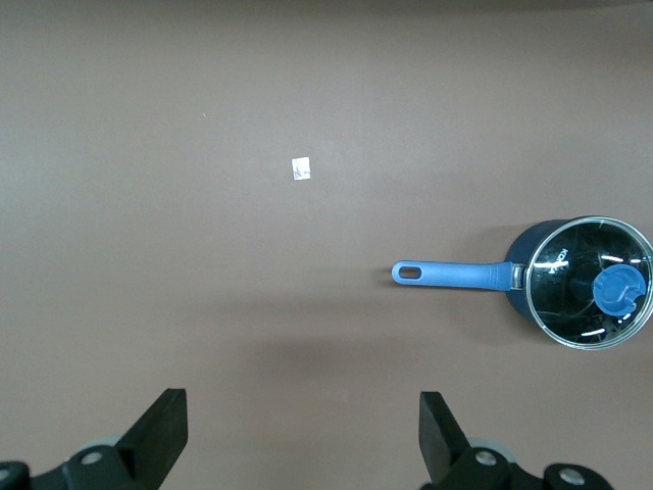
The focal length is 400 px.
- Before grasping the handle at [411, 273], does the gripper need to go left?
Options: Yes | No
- No
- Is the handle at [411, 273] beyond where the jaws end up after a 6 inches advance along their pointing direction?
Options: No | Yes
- Yes
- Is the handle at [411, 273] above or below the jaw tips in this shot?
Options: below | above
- above
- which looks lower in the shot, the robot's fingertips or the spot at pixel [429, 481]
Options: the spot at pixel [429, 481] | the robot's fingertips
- the spot at pixel [429, 481]
